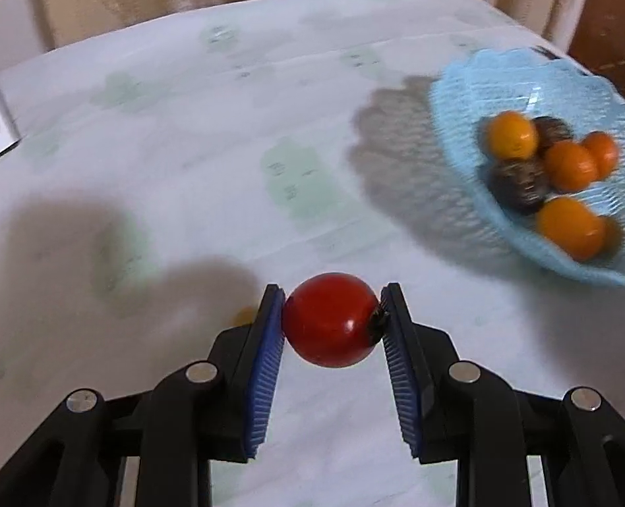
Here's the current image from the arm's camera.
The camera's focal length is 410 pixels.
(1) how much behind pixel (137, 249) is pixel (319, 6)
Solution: Depth difference is 16.9 cm.
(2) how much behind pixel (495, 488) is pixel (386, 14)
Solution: Depth difference is 35.0 cm.
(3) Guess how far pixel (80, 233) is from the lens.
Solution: Roughly 23.0 cm from the viewpoint.
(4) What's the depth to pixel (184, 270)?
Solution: Its depth is about 21.9 cm.
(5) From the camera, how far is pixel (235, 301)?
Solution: Approximately 21.0 cm.
